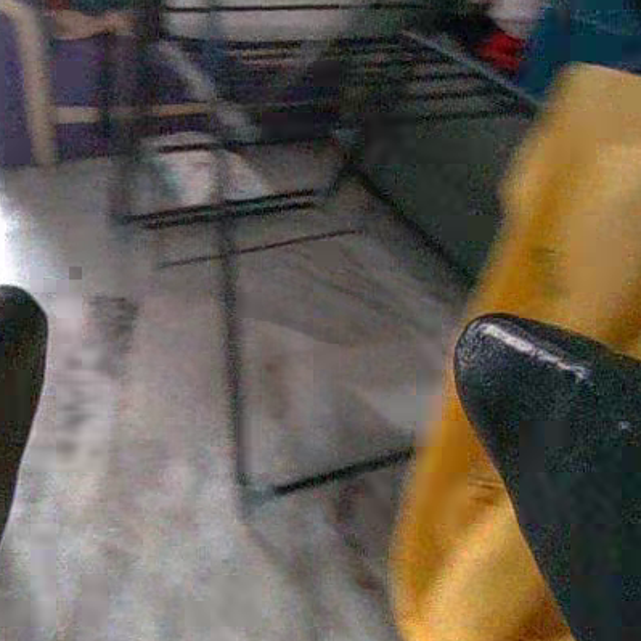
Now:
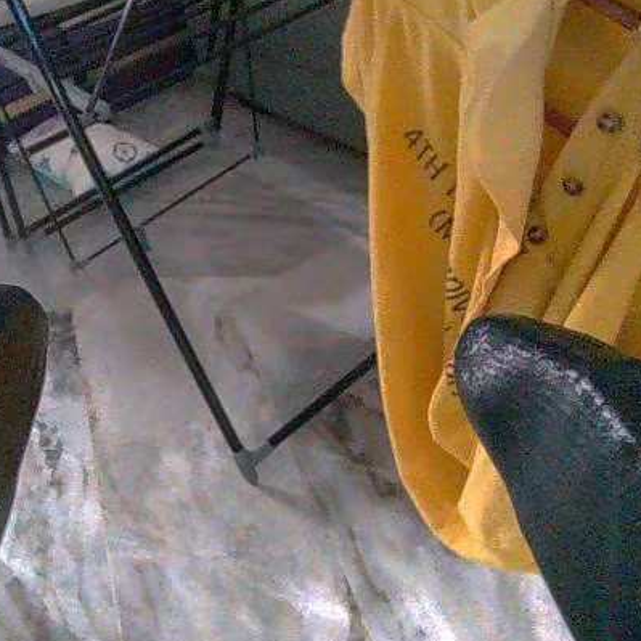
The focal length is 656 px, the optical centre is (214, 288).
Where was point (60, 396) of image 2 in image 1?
[100, 373]
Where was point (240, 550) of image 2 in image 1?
[208, 576]
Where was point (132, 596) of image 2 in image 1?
[93, 575]
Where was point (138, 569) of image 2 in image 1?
[109, 554]
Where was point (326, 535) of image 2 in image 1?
[293, 598]
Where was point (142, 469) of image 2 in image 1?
[147, 467]
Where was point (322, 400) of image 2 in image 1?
[338, 474]
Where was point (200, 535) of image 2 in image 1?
[176, 548]
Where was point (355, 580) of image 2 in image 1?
out of view
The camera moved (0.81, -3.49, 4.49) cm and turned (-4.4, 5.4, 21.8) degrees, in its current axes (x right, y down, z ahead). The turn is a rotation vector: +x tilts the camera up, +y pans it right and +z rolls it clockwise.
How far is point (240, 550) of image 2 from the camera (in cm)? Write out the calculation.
In image 1: (208, 576)
Lens distortion: small
Without the rotation = (208, 576) rotated by (4.4, -5.4, -21.8) degrees = (244, 512)
Shift in y = 512 - 550 = -38 px
Pixels from centre = 512 - 288 = 224 px
Depth = (focal length * move down - pixels from centre * move ahead) / shift = (656 * (-3.49) - 224 * 4.49) / (-38) = (-2289.44 - 1005.76) / (-38) = -3295.2 / (-38) = 86.7 cm
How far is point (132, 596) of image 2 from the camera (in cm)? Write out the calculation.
In image 1: (93, 575)
Lens distortion: small
Without the rotation = (93, 575) rotated by (4.4, -5.4, -21.8) degrees = (139, 556)
Shift in y = 556 - 596 = -40 px
Pixels from centre = 556 - 288 = 268 px
Depth = (focal length * move down - pixels from centre * move ahead) / shift = (656 * (-3.49) - 268 * 4.49) / (-40) = (-2289.44 - 1203.32) / (-40) = -3492.76 / (-40) = 87.3 cm
